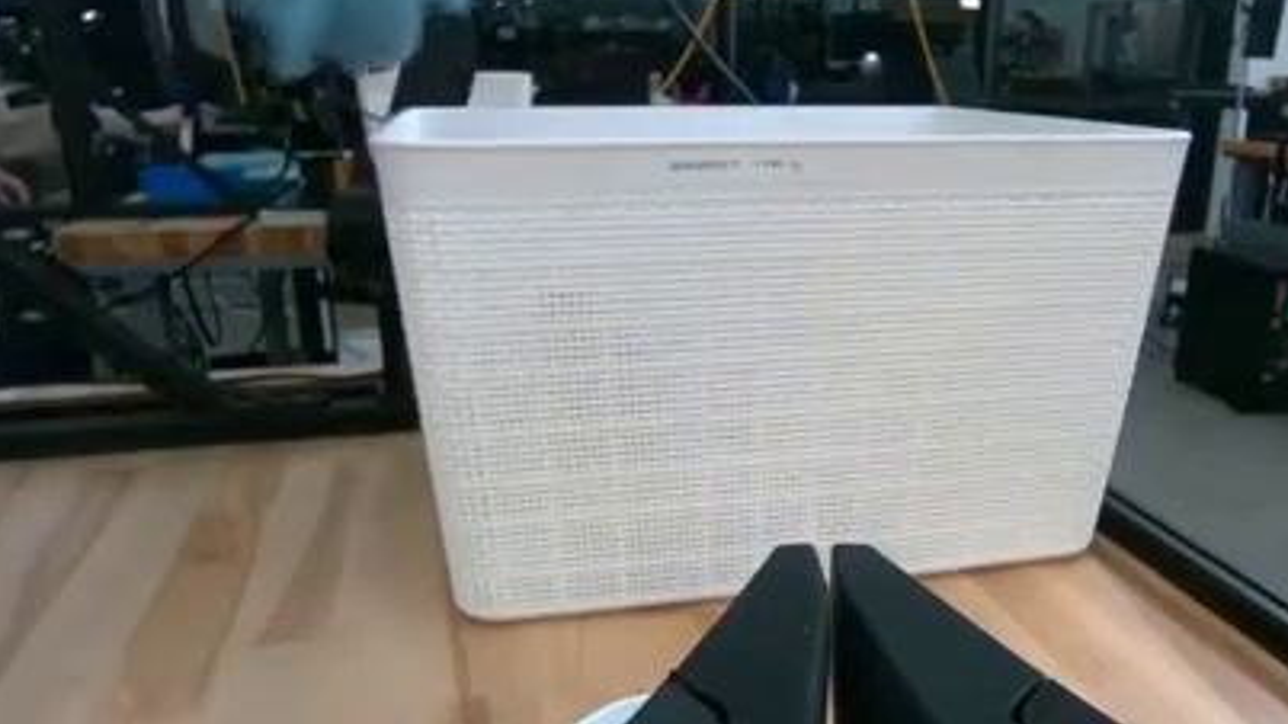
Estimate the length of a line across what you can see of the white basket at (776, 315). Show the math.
True size: about 33.2 cm
Opposite edges: (414, 364), (1132, 354)
Size in the image = sqrt((1132 - 414)^2 + (364 - 354)^2) = 718 px
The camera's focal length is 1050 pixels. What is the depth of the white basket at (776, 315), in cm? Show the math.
Depth = focal length * true size / size in the image = 1050 * 33.2 / 718 = 48.6 cm
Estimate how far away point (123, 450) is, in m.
0.696
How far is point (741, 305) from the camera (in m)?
0.445
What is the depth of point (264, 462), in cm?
67.9
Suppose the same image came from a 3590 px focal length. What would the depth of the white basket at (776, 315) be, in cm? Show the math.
Depth = focal length * true size / size in the image = 3590 * 33.2 / 718 = 166.0 cm
